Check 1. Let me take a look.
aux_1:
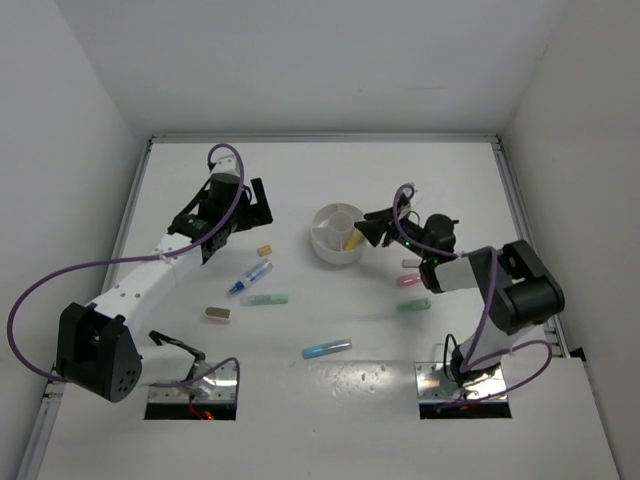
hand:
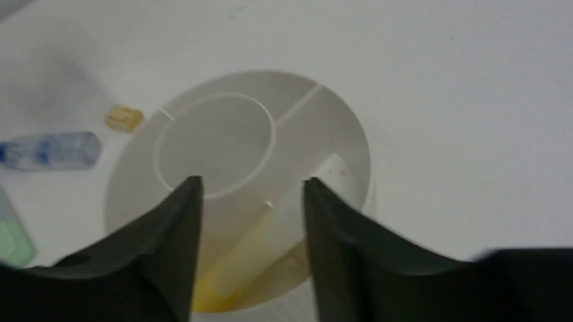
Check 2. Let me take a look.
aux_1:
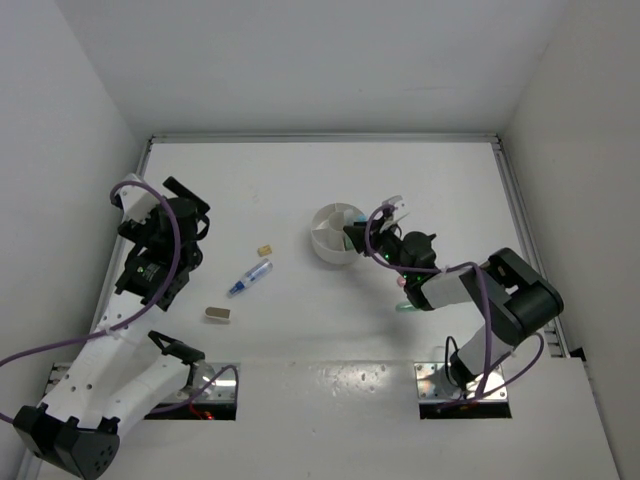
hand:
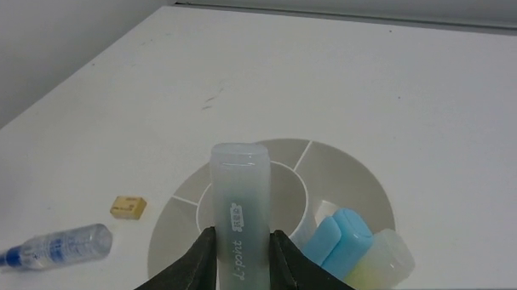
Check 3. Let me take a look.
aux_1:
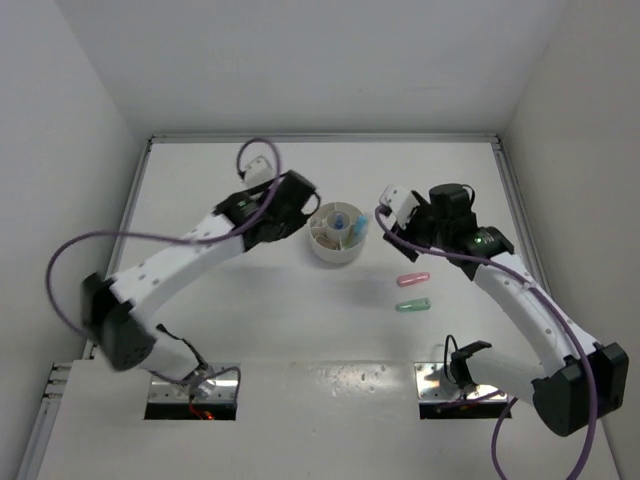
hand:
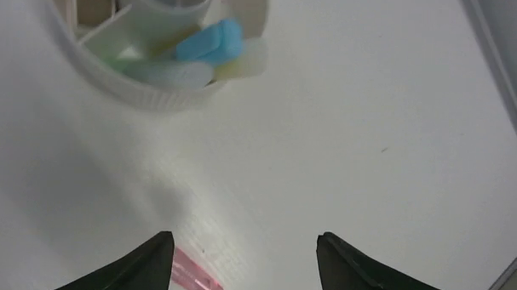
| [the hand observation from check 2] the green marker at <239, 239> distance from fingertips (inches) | 0.6 |
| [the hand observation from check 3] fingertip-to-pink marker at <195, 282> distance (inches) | 7.5 |
